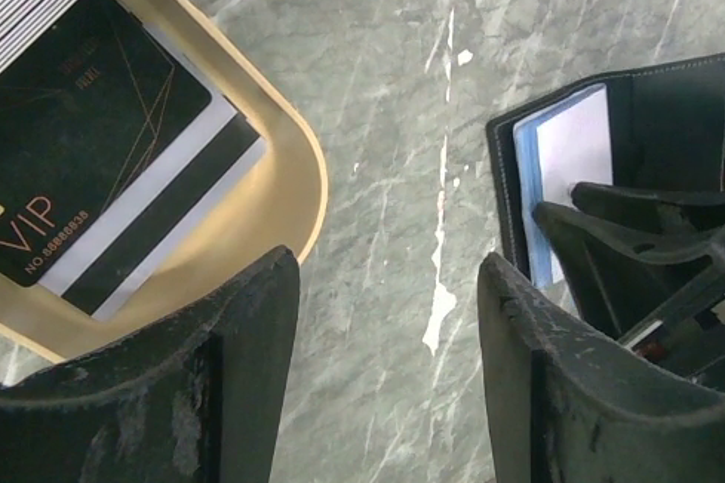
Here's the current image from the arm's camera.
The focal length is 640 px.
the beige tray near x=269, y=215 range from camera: 237mm.
